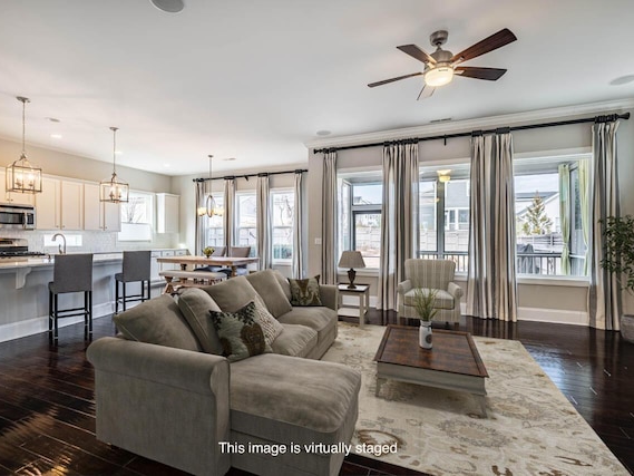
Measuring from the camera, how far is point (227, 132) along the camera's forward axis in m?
5.45

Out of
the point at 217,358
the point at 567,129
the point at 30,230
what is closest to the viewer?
the point at 217,358

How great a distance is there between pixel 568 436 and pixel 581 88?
4.04 m

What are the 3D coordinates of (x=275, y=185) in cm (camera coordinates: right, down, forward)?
(-102, -128, 773)

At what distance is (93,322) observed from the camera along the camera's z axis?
4.56 metres

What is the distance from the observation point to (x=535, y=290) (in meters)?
4.94

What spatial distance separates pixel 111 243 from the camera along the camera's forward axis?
730 cm

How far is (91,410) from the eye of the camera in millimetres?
2289

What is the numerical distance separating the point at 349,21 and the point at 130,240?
7.44 m

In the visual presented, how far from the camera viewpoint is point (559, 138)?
476 cm

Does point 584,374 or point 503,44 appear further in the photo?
point 584,374

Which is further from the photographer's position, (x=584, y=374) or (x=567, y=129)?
(x=567, y=129)

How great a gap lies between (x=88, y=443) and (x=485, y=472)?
234cm

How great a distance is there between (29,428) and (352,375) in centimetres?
219

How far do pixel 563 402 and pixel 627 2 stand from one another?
3146 millimetres

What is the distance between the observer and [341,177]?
20.2ft

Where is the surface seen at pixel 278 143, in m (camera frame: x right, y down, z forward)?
(-0.76, -1.84, 6.15)

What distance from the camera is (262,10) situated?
2.52 metres

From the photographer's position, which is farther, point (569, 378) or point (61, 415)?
point (569, 378)

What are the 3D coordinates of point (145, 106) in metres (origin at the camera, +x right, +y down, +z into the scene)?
(-2.38, -1.82, 4.33)

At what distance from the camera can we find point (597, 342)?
392 centimetres

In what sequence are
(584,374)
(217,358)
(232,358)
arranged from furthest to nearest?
(584,374) → (232,358) → (217,358)

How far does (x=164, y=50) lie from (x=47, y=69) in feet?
4.70
